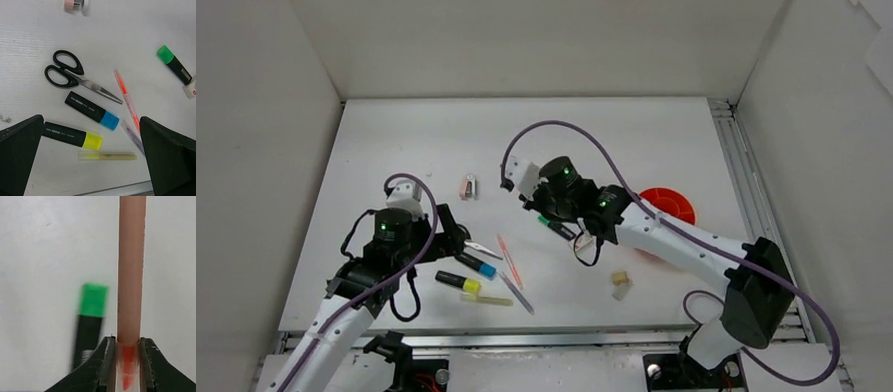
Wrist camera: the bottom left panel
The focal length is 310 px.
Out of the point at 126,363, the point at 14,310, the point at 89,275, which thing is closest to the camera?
the point at 126,363

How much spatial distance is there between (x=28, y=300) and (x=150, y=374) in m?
0.217

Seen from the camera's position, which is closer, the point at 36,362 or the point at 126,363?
the point at 126,363

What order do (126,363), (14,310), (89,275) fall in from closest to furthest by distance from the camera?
(126,363)
(14,310)
(89,275)

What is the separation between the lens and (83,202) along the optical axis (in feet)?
1.009

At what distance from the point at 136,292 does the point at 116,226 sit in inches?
8.03

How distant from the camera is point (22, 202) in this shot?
0.290 metres

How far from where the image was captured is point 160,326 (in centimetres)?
33.7

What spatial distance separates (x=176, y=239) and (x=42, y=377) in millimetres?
206

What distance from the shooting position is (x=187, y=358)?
0.349 metres

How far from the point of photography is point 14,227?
0.288 m

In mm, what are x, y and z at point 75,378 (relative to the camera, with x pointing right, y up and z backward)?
(-7, -26, -93)

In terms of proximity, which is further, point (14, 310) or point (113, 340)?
point (14, 310)

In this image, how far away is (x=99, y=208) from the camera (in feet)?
1.028

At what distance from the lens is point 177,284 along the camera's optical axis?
1.126ft

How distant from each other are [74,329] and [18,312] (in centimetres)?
5.6

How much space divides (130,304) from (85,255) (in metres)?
0.188

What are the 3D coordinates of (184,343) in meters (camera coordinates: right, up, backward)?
(0.101, -0.058, -0.347)

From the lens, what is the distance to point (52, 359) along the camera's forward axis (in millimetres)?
300

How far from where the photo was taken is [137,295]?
0.419ft

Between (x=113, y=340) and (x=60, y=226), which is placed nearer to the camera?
(x=113, y=340)

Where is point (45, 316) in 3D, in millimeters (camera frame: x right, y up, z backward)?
(-50, -22, -298)

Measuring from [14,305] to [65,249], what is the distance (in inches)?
2.80
